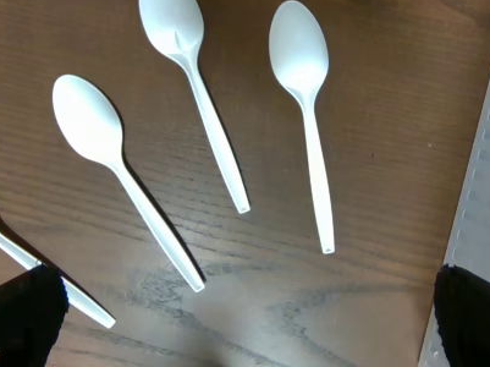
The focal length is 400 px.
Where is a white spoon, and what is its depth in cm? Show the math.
Position in the image: (297, 43)
Opposite edges: (292, 0), (323, 251)
Size in pixels = sqrt((323 - 292)^2 + (251 - 0)^2) = 253 px
Actual size ≈ 16.9 cm
Distance = focal length * actual size / size in pixels = 400 * 16.9 / 253 = 26.7 cm
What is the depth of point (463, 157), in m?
0.270
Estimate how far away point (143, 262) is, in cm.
27.2
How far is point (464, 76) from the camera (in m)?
0.265
